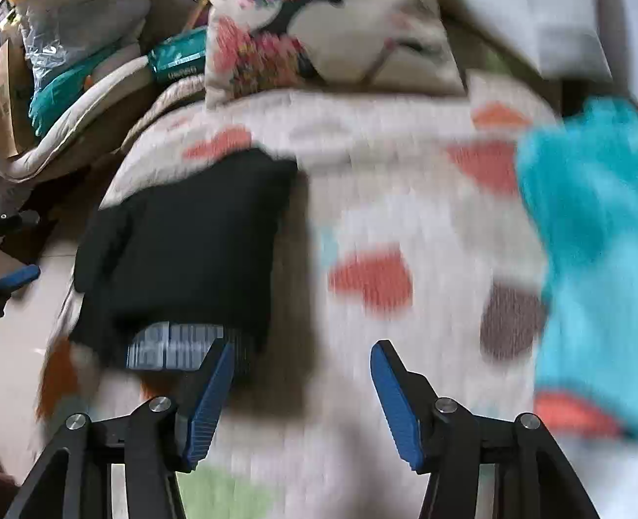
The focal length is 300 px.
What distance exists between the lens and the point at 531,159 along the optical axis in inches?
8.47

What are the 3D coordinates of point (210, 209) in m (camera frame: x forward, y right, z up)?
(0.206, -0.078, 0.036)

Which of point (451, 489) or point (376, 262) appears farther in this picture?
point (376, 262)

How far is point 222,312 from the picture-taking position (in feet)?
0.519

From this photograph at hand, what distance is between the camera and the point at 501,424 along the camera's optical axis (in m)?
0.068

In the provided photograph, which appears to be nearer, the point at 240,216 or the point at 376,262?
the point at 240,216

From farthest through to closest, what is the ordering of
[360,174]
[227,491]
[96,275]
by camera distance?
1. [360,174]
2. [96,275]
3. [227,491]

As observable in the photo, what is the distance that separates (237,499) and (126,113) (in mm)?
619

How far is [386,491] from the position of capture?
141 mm

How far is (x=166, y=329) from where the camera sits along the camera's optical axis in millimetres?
153

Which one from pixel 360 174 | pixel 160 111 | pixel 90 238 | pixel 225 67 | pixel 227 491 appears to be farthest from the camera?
pixel 160 111

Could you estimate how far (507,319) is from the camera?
190 mm

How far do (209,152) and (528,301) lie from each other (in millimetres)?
367

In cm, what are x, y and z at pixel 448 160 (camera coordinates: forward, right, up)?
(27.4, 13.1, 9.9)

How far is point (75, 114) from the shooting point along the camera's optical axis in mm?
391

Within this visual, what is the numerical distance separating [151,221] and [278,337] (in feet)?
0.451

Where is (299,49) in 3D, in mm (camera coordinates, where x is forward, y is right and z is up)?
(320, -21, 269)

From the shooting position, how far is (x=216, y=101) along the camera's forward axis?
1.330ft

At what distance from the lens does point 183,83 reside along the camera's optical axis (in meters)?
0.435

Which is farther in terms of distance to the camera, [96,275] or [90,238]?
[90,238]

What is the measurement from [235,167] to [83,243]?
6.26 inches

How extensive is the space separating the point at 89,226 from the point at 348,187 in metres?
0.251

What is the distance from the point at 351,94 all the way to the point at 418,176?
6.88 inches
